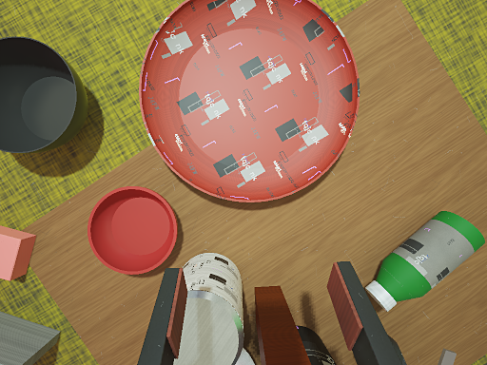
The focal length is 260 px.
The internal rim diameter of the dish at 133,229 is 0.09 metres.
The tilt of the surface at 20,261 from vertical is 1 degree.
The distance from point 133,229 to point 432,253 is 0.32 metres.
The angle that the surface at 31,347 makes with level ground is 90 degrees.
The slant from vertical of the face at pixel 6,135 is 22 degrees.
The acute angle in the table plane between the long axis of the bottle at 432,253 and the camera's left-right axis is 40 degrees.
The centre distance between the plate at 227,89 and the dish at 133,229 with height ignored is 0.19 metres.
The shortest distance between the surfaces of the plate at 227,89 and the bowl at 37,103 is 0.05 metres.
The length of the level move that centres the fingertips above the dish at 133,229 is 0.12 metres.
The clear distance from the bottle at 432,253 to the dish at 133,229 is 0.22 metres.
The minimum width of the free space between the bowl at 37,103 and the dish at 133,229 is 0.06 metres.
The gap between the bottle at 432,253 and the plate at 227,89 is 0.12 metres.
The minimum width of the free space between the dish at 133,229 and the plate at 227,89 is 0.03 metres.
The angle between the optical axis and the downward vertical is 2 degrees.
